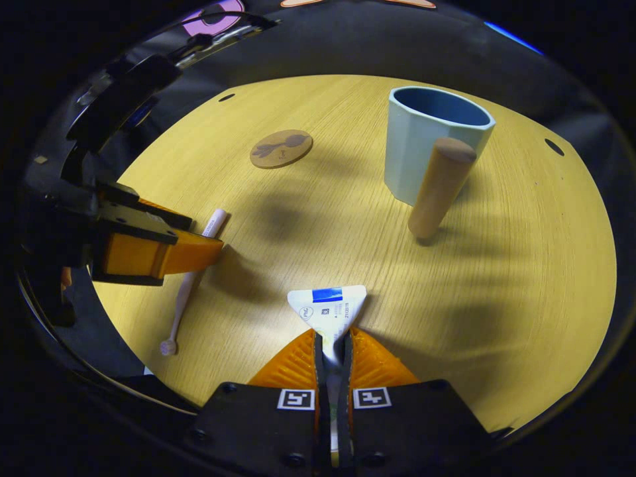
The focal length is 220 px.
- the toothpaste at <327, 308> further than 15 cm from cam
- No.
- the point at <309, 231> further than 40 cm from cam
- No.
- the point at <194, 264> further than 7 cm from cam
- Yes.
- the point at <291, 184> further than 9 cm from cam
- Yes.
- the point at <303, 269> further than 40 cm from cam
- No.
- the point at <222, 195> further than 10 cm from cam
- Yes.
